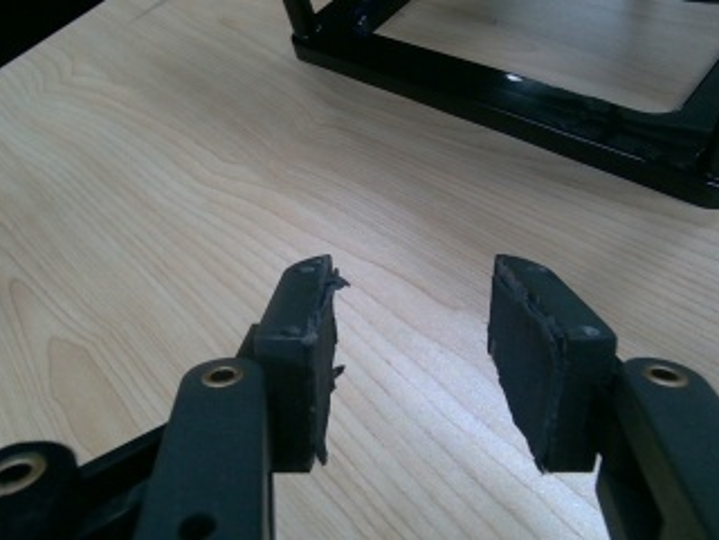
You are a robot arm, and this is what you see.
Tell me how far into the scene pixel <349, 442> sits, measured from the camera.
Maybe 6.9 inches.
What is the depth value of pixel <643, 421>?
Close to 2.4 inches.
Pixel <113, 106> to pixel <643, 421>, how far?
The distance is about 15.1 inches.
How much more distant than pixel <643, 419> is pixel <437, 514>?
Roughly 3.7 inches farther from the camera.
From the camera, how far is pixel <459, 271>?
Close to 8.0 inches.
Where along the depth axis is pixel <113, 106>, counting from the camera?
Around 13.8 inches.
the depth at pixel <693, 399>?
It's 2.5 inches away.
